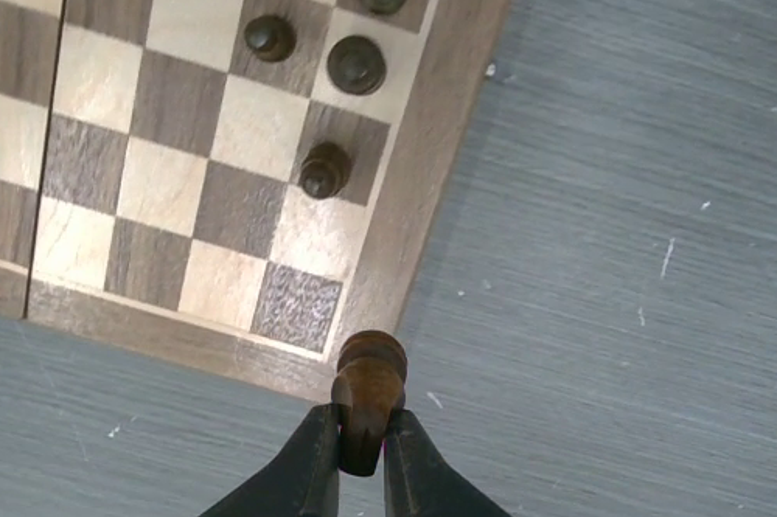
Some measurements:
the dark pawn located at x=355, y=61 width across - 0.7 in
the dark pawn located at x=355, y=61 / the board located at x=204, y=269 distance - 3.8 in
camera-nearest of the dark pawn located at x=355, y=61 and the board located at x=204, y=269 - the dark pawn
